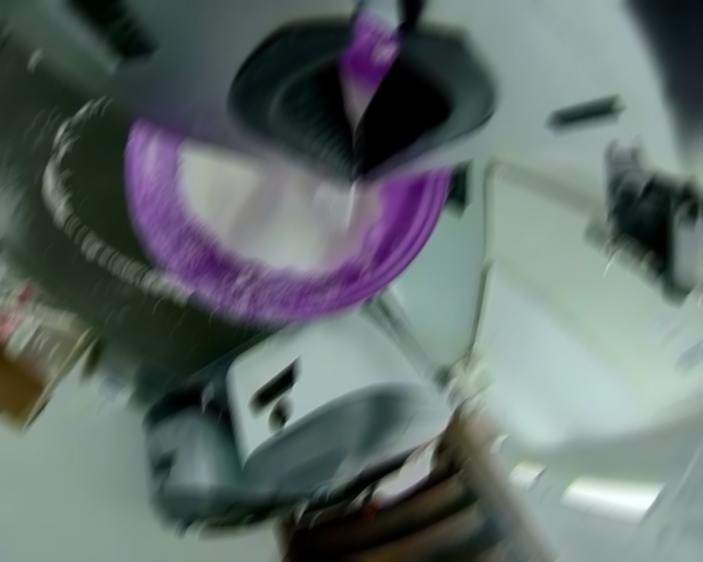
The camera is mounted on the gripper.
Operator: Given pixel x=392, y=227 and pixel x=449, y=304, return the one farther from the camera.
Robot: Pixel x=449, y=304
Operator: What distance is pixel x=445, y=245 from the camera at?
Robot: Approximately 1.760 m
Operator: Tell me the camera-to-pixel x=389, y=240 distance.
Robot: Approximately 0.164 m
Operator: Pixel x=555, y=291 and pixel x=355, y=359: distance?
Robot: Approximately 1.914 m
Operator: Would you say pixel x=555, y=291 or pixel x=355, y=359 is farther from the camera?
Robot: Pixel x=555, y=291
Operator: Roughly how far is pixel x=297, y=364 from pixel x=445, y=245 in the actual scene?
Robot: Approximately 1.673 m
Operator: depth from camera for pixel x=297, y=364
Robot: Approximately 0.460 m
